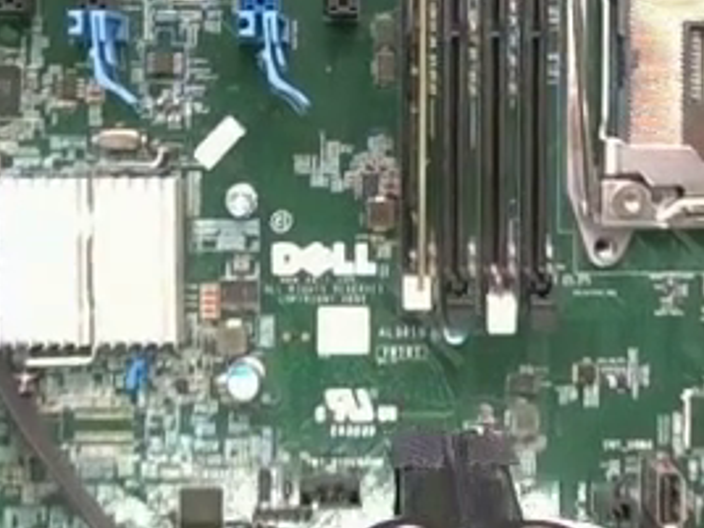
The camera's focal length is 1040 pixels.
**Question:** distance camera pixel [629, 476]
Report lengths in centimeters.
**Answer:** 27.2 cm

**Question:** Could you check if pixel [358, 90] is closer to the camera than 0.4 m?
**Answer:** yes

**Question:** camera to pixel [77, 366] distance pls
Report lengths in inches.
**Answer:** 10.6 in

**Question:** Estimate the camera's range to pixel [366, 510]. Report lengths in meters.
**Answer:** 0.272 m

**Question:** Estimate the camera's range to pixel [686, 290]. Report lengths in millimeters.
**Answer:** 267 mm

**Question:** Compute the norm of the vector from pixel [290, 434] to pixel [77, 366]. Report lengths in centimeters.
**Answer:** 5.7 cm

